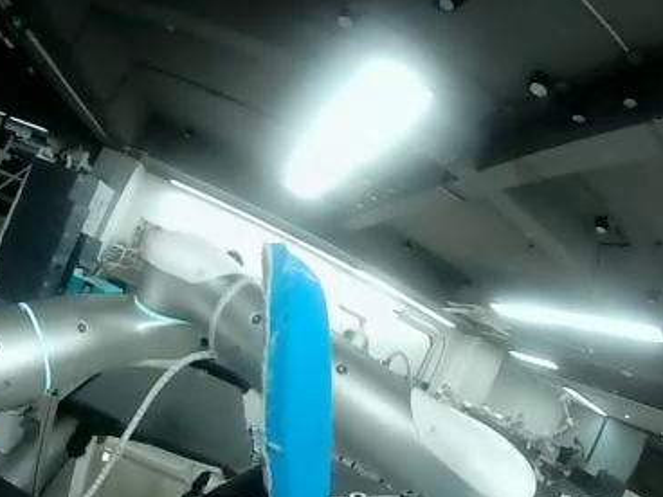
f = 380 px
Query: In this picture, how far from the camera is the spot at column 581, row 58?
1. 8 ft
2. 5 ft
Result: 2
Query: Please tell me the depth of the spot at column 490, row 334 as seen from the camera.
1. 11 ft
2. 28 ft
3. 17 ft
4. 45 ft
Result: 3
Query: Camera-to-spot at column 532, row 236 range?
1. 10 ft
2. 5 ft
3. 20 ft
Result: 1
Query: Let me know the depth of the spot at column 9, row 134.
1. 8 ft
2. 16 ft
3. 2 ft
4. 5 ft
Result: 1
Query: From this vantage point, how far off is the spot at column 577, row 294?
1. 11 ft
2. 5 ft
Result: 1
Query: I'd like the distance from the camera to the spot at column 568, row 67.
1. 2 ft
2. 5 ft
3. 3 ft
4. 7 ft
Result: 2
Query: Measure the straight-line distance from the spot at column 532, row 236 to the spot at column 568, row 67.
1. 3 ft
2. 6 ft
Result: 2
